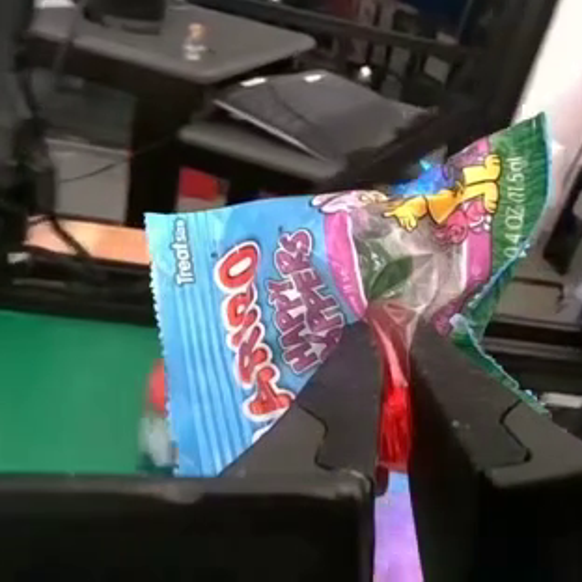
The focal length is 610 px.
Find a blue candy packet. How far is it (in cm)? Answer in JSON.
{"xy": [284, 267], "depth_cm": 11.5}
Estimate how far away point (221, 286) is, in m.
0.117
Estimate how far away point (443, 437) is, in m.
0.069
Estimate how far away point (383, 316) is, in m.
0.106
